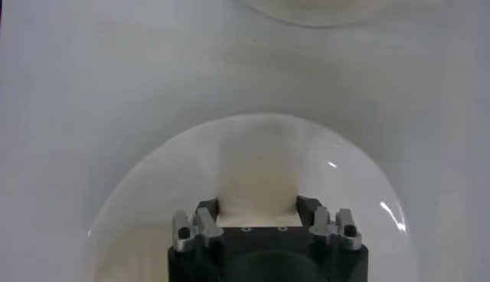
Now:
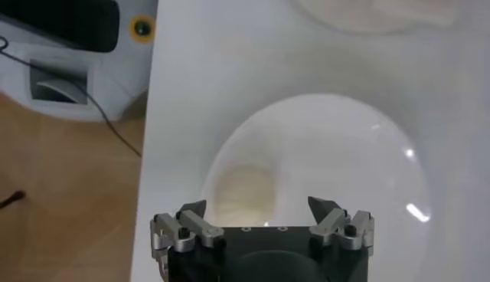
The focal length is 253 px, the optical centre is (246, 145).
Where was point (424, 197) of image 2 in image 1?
[408, 248]
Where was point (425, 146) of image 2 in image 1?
[406, 175]
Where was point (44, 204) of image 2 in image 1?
out of view
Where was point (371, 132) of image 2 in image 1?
[332, 163]
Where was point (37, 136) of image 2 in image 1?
out of view
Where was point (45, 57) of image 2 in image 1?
out of view
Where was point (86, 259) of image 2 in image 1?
out of view
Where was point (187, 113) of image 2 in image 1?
[60, 149]
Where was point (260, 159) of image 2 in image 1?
[173, 212]
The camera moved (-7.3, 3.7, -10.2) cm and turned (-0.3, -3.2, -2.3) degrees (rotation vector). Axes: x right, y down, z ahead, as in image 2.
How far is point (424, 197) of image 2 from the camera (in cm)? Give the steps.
In image 1: (408, 248)
Lens distortion: small
With the camera's turn undone = (408, 248) rotated by (0.3, 3.2, 2.3) degrees = (424, 257)
Shift in y = 257 - 197 = 60 px
Pixels from centre = 257 - 145 = 112 px
Depth = (focal length * move down - pixels from centre * move ahead) / shift = (253 * 3.7 - 112 * (-10.2)) / 60 = (936.1 - (-1142.4)) / 60 = 2078.5 / 60 = 34.6 cm
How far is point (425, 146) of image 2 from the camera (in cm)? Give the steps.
In image 1: (406, 175)
Lens distortion: small
With the camera's turn undone = (406, 175) rotated by (0.3, 3.2, 2.3) degrees = (425, 182)
Shift in y = 182 - 146 = 36 px
Pixels from centre = 182 - 145 = 37 px
Depth = (focal length * move down - pixels from centre * move ahead) / shift = (253 * 3.7 - 37 * (-10.2)) / 36 = (936.1 - (-377.4)) / 36 = 1313.5 / 36 = 36.5 cm
